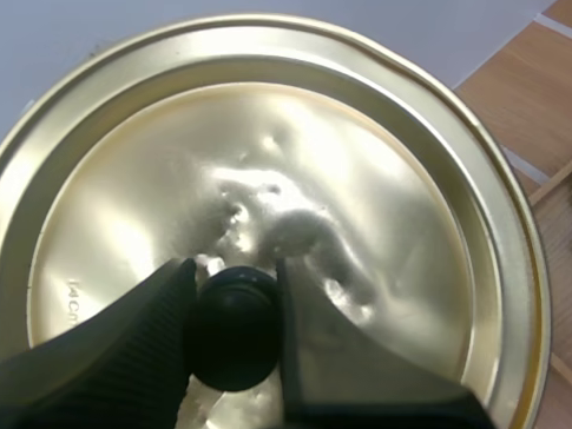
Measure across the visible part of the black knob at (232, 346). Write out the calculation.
Real size ≈ 3.0 cm
Endpoints: (232, 268), (232, 390)
Size in pixels = 390 - 268 = 122 px
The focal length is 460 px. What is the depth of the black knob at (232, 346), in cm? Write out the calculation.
Distance from the camera = focal length · real size / size in pixels = 460 · 3.0 / 122 = 11.3 cm
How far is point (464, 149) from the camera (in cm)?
13.5
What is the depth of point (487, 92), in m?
0.513
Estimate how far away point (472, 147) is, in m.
0.134
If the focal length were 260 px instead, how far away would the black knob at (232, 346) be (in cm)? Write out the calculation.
Distance from the camera = focal length · real size / size in pixels = 260 · 3.0 / 122 = 6.4 cm
